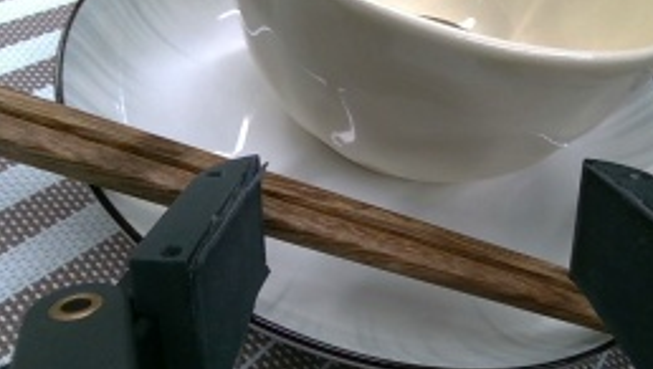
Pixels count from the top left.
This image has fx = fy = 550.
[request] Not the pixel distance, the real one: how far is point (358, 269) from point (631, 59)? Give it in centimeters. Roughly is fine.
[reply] 8 centimeters
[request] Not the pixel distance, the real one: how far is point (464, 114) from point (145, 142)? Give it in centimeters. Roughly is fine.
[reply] 6 centimeters
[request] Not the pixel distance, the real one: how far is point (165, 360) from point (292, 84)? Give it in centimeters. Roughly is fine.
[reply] 8 centimeters
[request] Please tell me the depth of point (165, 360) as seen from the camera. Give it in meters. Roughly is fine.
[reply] 0.07 meters
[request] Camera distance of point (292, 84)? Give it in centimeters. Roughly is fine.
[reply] 13 centimeters
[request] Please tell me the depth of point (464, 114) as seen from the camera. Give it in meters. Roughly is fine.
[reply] 0.11 meters
